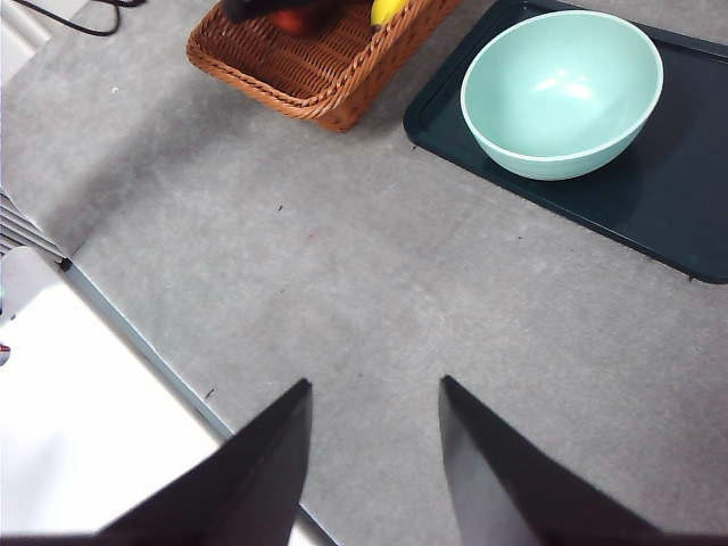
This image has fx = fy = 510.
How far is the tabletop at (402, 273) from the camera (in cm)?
40.6
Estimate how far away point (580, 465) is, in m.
0.287
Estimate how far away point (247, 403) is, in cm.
36.5
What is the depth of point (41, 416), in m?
0.412
